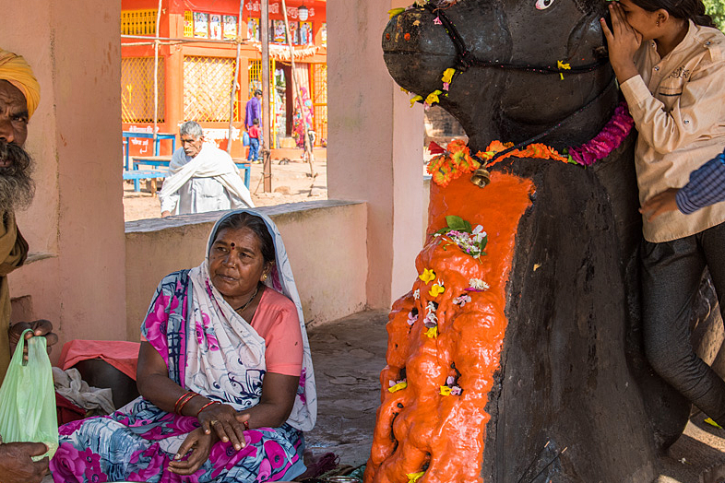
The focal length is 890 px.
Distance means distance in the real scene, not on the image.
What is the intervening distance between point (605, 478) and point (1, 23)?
3.40 metres

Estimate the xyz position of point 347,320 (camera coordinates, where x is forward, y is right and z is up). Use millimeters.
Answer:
(6765, -114, -599)

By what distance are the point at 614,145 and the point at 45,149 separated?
2.75 meters

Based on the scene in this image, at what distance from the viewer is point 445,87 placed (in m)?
2.75

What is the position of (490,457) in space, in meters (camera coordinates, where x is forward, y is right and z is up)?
(2.73, 0.40, -0.67)

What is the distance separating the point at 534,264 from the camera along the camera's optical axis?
284 cm

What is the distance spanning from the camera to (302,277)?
6.38 meters

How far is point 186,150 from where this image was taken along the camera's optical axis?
8.95 meters

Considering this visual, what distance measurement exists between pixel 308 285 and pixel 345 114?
1.41 meters

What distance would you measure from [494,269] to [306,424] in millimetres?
1222

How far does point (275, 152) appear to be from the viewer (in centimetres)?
2114

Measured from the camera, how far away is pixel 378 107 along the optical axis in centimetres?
675

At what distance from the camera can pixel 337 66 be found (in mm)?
6880

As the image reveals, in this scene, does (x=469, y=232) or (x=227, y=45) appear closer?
(x=469, y=232)

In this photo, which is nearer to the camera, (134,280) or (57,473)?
(57,473)

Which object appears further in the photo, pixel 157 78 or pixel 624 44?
pixel 157 78

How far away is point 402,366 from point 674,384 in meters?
0.99

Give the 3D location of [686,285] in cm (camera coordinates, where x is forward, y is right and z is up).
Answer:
(299, 111, -15)

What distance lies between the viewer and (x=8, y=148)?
2520 millimetres

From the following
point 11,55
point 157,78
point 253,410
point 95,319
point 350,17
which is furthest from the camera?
point 157,78

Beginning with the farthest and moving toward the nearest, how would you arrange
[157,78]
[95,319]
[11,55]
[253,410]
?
1. [157,78]
2. [95,319]
3. [253,410]
4. [11,55]

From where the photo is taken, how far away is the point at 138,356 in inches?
145

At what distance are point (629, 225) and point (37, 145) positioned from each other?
283 centimetres
